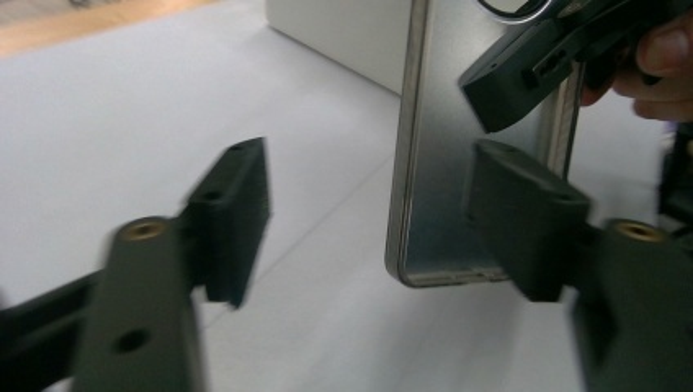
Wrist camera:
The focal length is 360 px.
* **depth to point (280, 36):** 15 in
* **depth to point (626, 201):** 12 in
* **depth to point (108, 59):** 12 in
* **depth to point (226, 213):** 3 in
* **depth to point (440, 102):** 6 in
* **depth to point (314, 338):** 7 in
